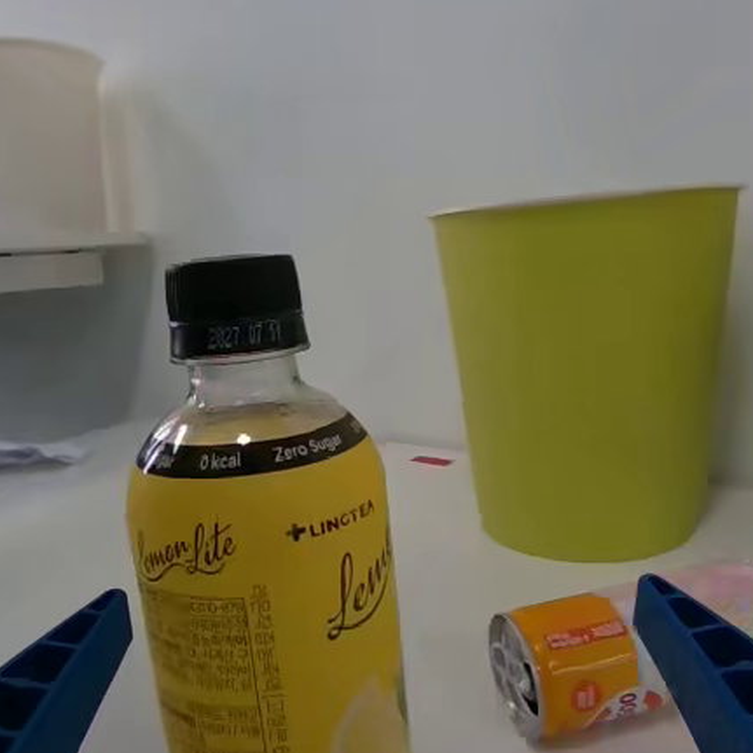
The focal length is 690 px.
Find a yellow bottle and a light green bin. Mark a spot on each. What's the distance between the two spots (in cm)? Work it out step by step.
Yellow bottle: at (262, 547), depth ~ 14.3 cm
Light green bin: at (587, 369), depth ~ 41.1 cm
Gap across the image ~ 15.6 cm
Depth gap = 41.1 - 14.3 = 26.8 cm
Total distance = sqrt(gap across the image**2 + depth gap**2) = sqrt(15.6**2 + 26.8**2) = 31.0 cm
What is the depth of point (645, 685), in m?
0.28
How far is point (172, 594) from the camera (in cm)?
14.8
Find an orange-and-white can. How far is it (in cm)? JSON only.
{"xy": [570, 664], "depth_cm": 26.8}
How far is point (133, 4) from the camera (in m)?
0.89
